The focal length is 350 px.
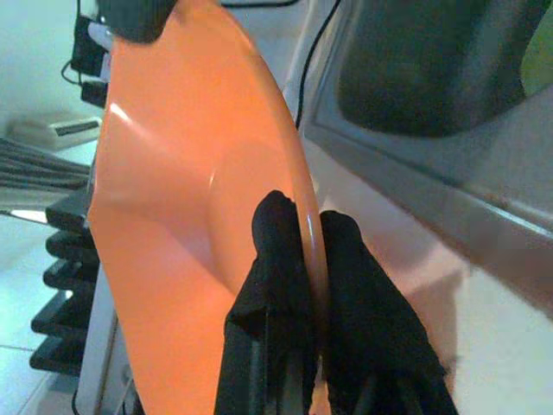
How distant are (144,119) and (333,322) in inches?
7.43

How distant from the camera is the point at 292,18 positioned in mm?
462

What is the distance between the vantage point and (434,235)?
0.494 feet

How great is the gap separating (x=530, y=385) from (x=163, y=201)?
0.685 feet

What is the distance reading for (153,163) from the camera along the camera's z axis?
0.736 ft

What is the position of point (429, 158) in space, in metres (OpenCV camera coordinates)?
(0.072, -0.027, 0.167)

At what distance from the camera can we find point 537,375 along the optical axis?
9.7cm

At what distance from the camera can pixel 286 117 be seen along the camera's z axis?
3.19 inches

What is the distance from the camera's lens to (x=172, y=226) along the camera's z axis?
0.235m

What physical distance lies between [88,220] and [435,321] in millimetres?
219

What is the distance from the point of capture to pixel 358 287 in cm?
6.7

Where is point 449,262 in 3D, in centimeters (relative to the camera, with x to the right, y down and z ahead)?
(6.8, 1.9, 13.8)

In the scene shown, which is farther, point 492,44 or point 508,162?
point 492,44

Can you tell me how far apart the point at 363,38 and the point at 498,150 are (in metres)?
0.323

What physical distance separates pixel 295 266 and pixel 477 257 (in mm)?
87

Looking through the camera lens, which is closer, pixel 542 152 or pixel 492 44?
pixel 542 152

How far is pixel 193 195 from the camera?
0.730 ft

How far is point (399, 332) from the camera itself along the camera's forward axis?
0.062m

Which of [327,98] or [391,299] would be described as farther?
[327,98]

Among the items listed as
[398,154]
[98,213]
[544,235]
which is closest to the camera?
[544,235]

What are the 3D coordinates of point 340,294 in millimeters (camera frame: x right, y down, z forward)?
(12, 16, 67)

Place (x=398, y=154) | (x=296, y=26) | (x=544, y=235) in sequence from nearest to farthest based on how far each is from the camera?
1. (x=544, y=235)
2. (x=398, y=154)
3. (x=296, y=26)

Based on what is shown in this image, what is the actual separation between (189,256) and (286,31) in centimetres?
37.1
